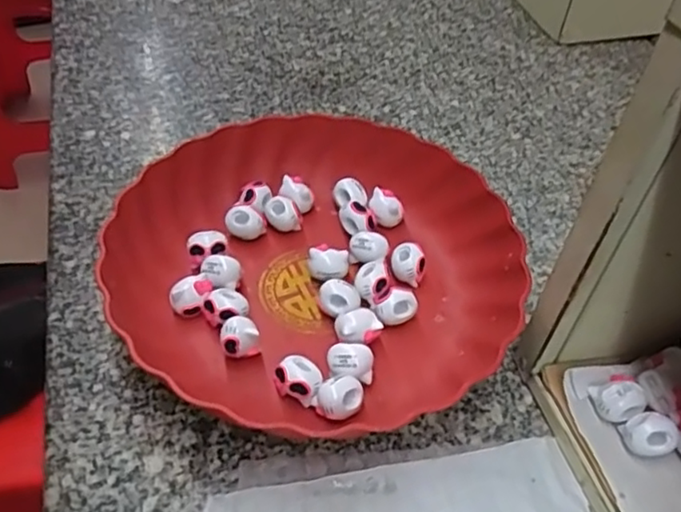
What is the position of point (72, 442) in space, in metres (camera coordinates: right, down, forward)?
(-0.140, 0.097, 0.331)

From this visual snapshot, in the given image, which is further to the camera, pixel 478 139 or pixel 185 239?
pixel 478 139

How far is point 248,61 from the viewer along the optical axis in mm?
611

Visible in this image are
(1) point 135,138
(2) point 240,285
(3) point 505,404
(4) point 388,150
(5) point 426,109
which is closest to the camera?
(3) point 505,404

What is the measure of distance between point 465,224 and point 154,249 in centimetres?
20.3

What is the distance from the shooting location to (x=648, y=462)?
32.3cm

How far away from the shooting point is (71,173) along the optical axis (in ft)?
1.57

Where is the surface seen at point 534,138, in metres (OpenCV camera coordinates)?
(0.168, -0.102, 0.551)

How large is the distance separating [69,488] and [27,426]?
350 mm

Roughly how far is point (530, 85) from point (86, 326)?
454mm

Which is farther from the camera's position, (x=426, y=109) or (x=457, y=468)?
(x=426, y=109)

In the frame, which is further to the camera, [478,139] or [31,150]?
[31,150]

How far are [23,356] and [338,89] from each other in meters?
0.40

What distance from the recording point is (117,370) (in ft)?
1.19

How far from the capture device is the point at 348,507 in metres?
0.31

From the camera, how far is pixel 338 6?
2.300 feet

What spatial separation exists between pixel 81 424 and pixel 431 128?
0.36 metres

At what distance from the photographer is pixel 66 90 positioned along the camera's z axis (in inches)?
22.01

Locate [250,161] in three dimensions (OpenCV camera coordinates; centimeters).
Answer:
(-6.4, -6.7, 45.1)

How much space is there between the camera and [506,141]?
543 mm

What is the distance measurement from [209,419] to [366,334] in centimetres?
9.8

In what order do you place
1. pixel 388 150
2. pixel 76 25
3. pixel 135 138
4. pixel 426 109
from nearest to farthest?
pixel 388 150 < pixel 135 138 < pixel 426 109 < pixel 76 25

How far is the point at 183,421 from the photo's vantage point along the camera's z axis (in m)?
0.34
